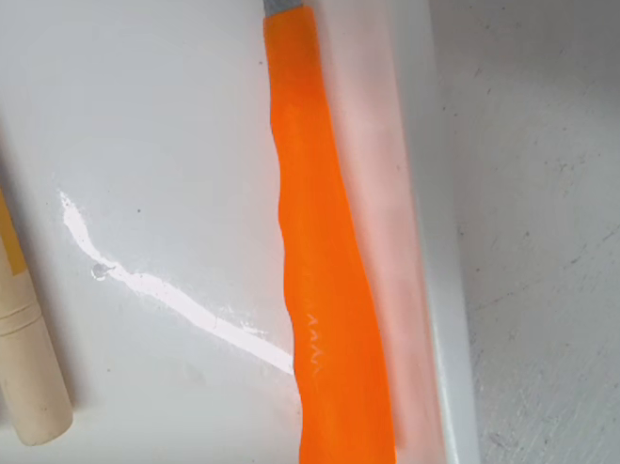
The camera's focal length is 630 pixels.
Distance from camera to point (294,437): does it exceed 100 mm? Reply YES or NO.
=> YES
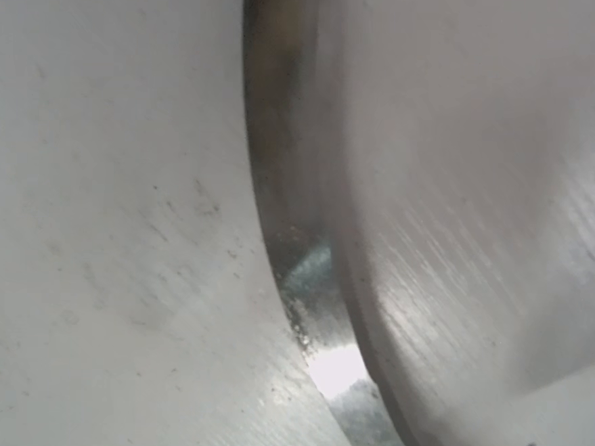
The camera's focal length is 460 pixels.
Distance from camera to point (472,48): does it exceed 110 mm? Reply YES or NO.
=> NO
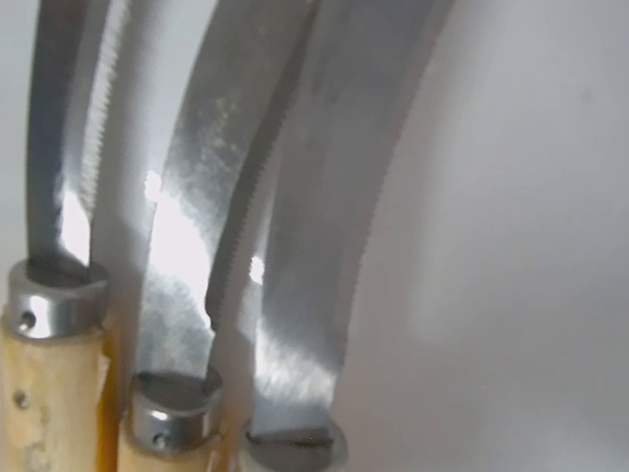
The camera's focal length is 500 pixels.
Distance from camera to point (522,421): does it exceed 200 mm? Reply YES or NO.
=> NO
